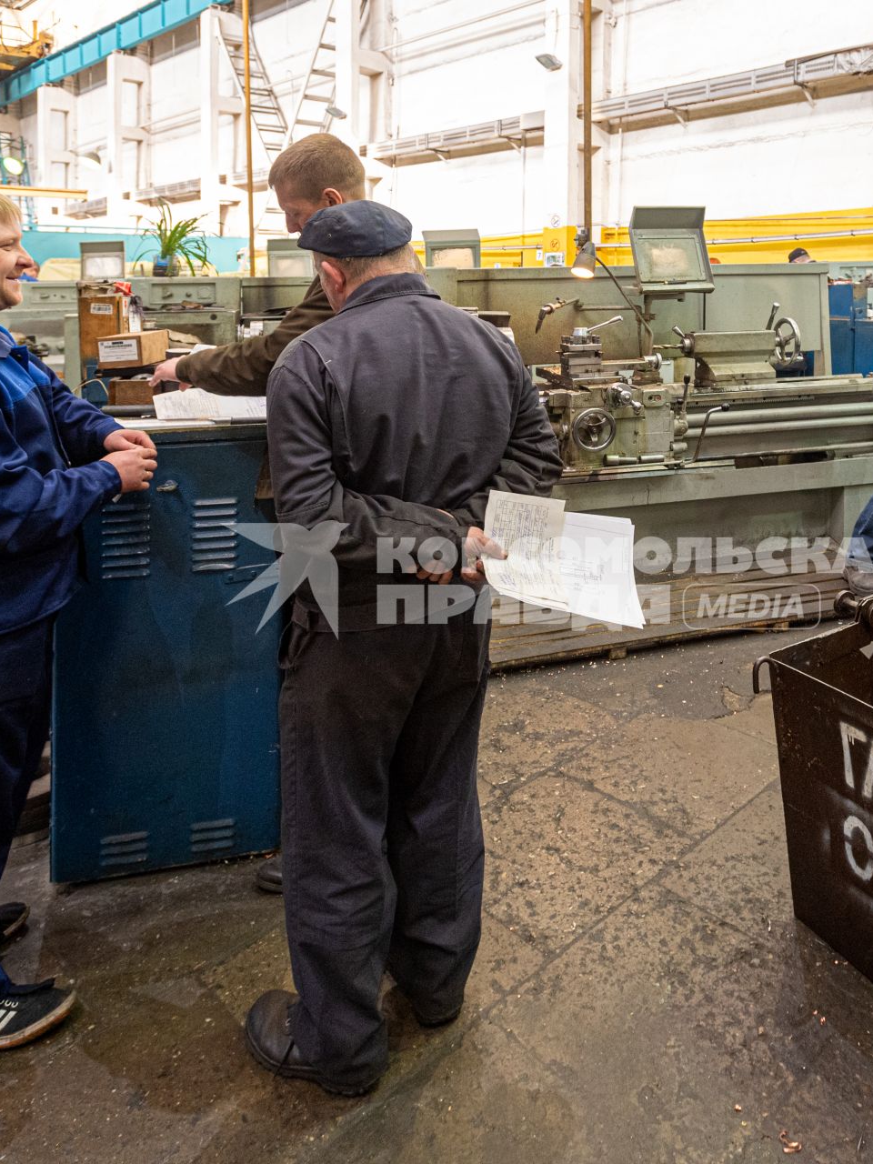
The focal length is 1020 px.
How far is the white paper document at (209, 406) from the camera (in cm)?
195.8
